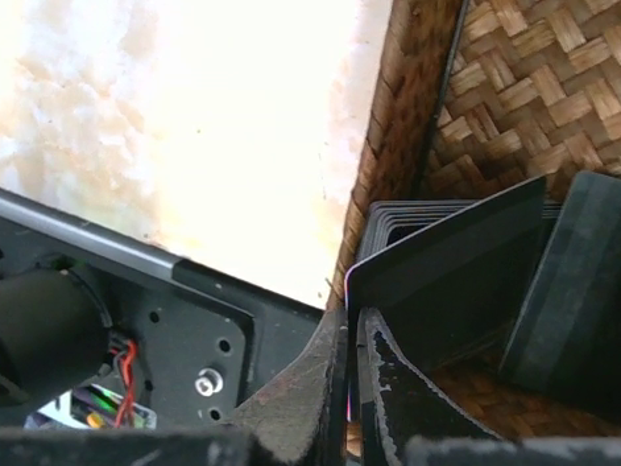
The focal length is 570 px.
Q1. Pixel (x=123, y=107) is how far from pixel (x=54, y=160) (centimeters)? Round it. Tell me briefly.
A1. Around 6 cm, point to point.

Q2. Let me check the distance from pixel (x=563, y=28) to pixel (x=181, y=248). Measure in centimeters. Round it. Tell me briefly.
A2. Close to 19 cm.

Q3. For this image, is the camera closer to pixel (x=563, y=28) or not, when compared with pixel (x=181, y=248)?
A3. yep

